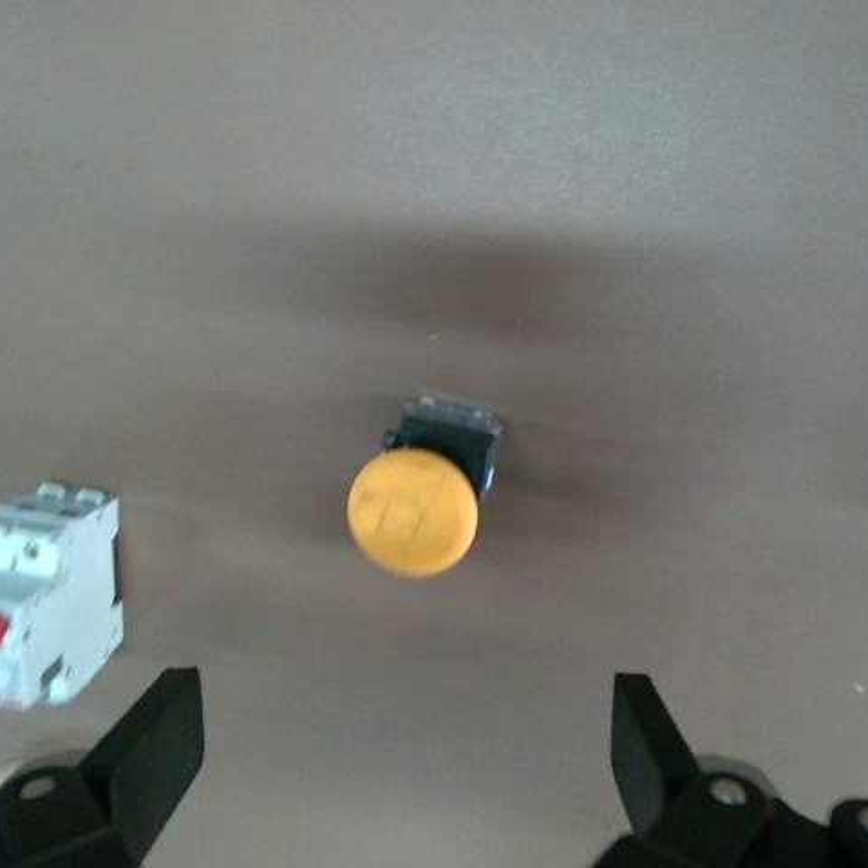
[INFO] L/R offset from the fingertips to the yellow button seen at (413, 514) (inches): left 0.1
[INFO] EE vertical move in image to aim at the yellow button seen at (413, 514): up
[INFO] the yellow button seen at (413, 514) offset from the fingertips along pointing direction (inches): 1.8
